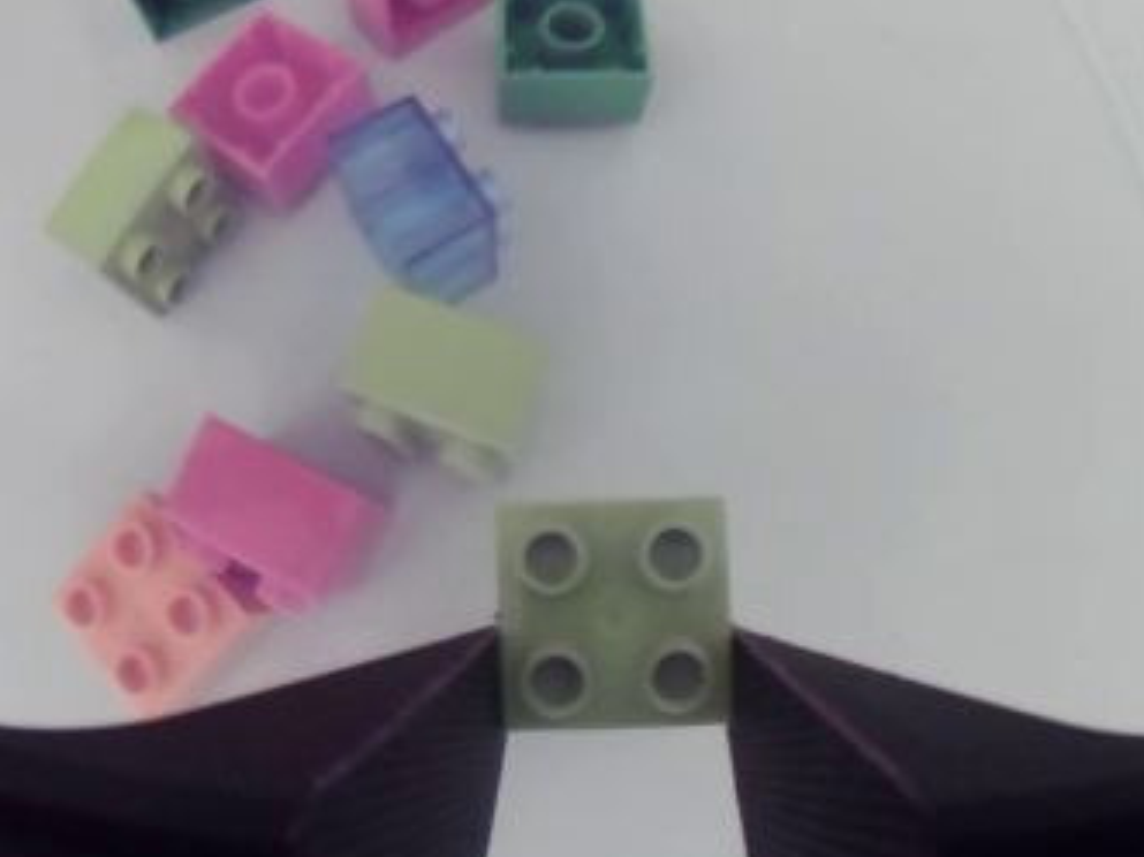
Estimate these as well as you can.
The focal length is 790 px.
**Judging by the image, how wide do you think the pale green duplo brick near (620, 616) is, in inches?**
Approximately 1.2 in

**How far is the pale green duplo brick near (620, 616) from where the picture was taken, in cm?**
Approximately 10.0 cm

